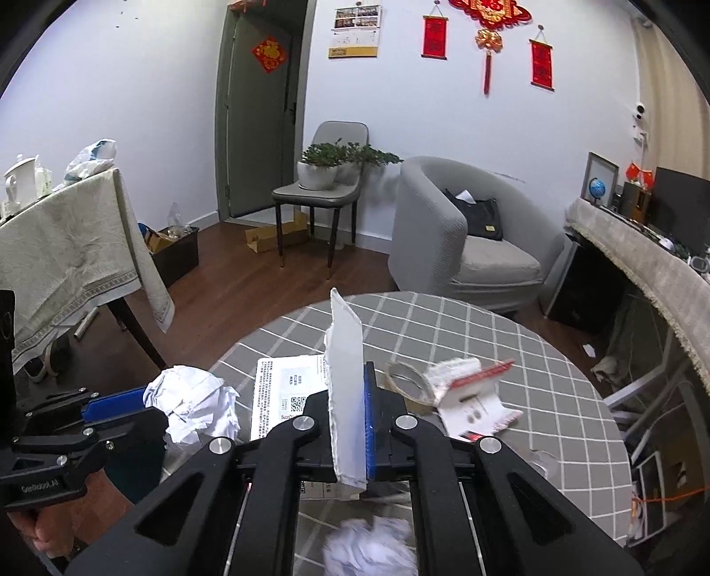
Relative to the camera, the point at (239, 241) sits at a depth of one hundred eighty centimetres.
From the camera's viewpoint, the closer of the point at (467, 389) and the point at (401, 496) is the point at (401, 496).
Of the point at (448, 80) and the point at (228, 184), the lower depth value goes to the point at (448, 80).
The nearer to the camera, of the point at (283, 428) and the point at (514, 232), is the point at (283, 428).
